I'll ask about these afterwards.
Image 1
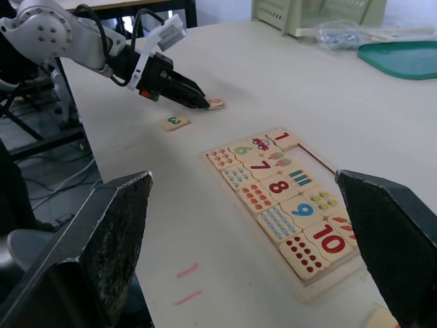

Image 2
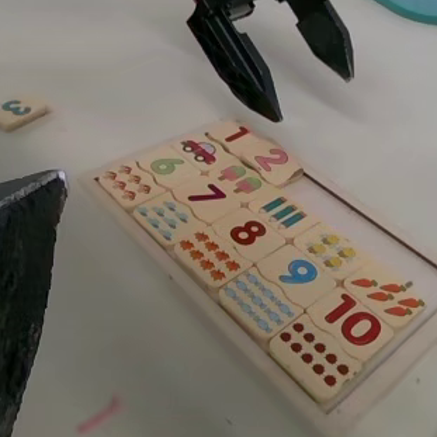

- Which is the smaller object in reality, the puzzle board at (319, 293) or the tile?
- The tile.
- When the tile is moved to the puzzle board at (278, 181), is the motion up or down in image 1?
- Up.
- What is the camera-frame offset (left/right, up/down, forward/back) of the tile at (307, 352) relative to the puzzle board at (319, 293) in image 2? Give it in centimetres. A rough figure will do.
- Left: 1cm, then down: 2cm, then back: 3cm.
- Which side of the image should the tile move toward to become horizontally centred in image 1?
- Left.
